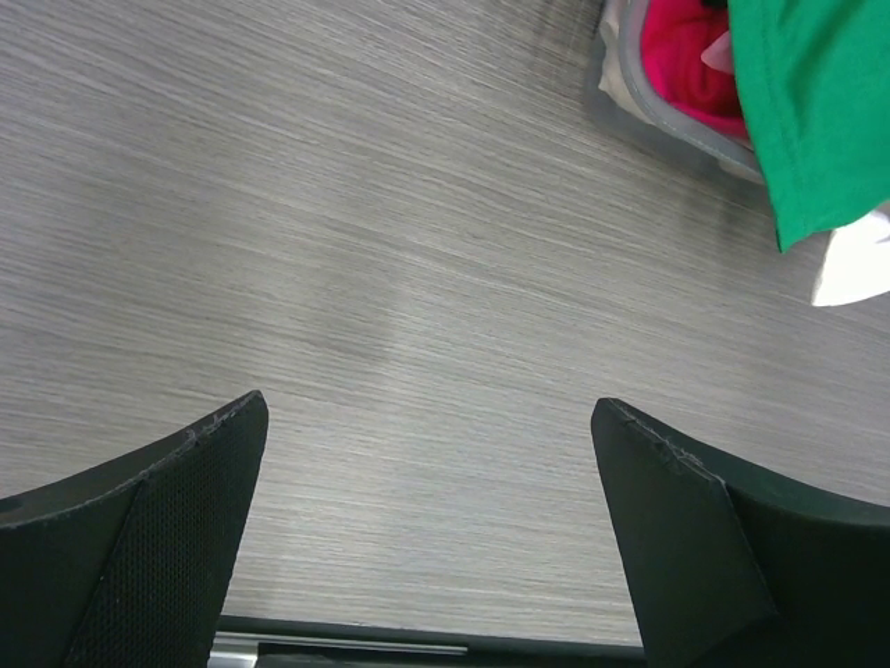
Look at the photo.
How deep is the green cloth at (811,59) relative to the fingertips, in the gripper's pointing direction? 19.0 cm
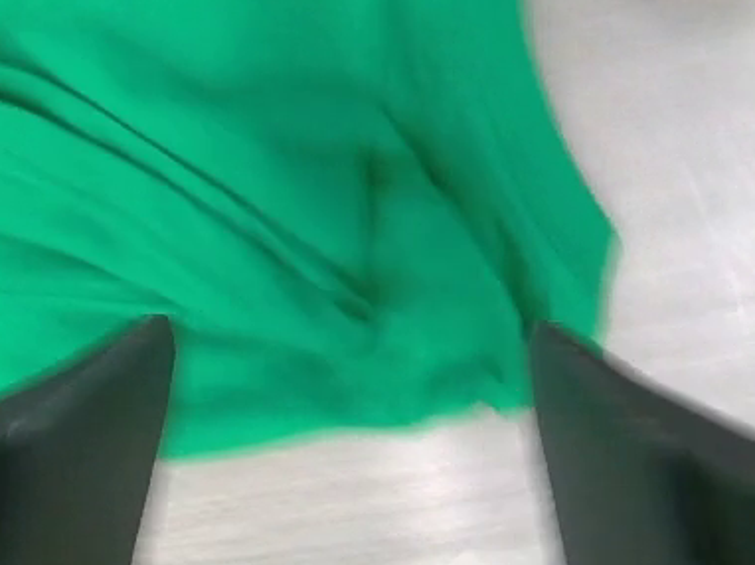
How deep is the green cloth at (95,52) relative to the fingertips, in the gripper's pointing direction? 11.5 cm
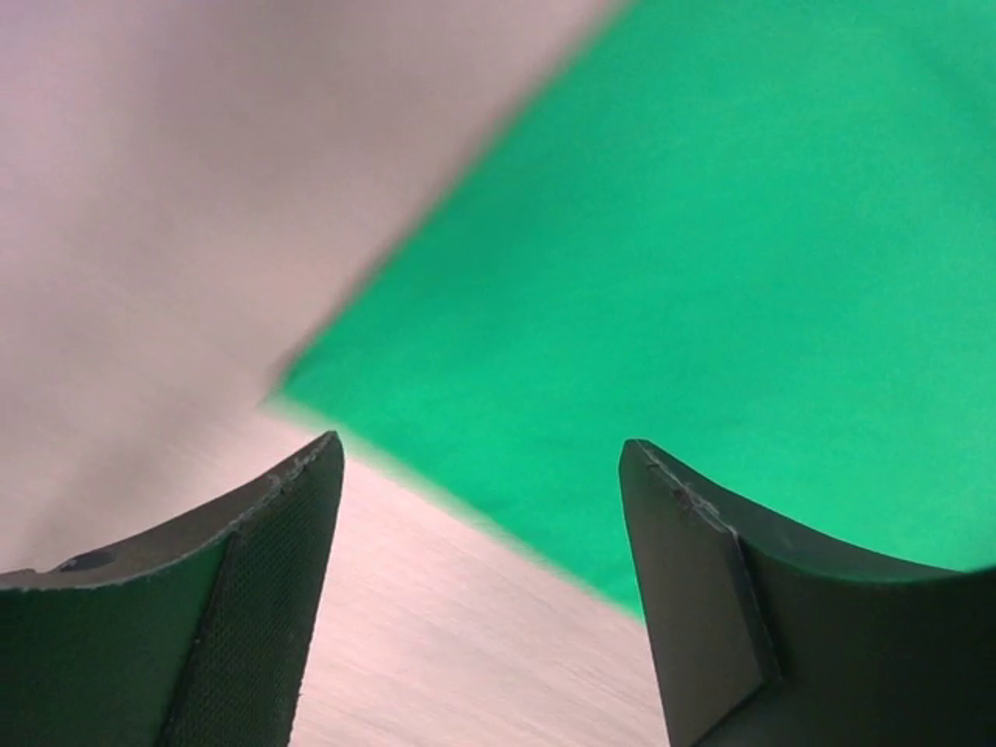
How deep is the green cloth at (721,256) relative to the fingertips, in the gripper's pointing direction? 11.1 cm
